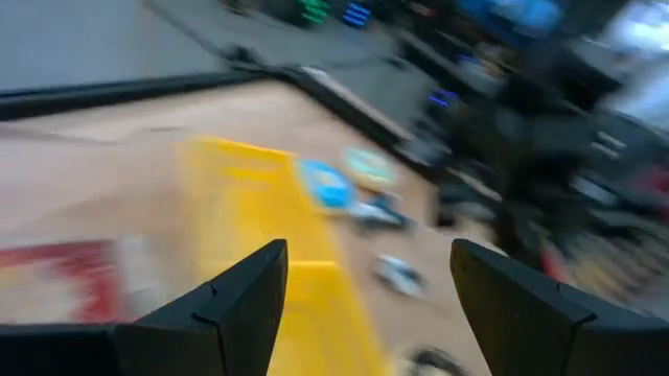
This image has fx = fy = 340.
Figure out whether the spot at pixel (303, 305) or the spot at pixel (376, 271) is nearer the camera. the spot at pixel (303, 305)
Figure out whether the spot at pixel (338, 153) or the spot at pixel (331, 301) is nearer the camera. the spot at pixel (331, 301)
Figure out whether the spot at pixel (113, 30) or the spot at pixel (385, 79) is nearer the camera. the spot at pixel (113, 30)
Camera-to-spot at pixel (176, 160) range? ~0.367 meters
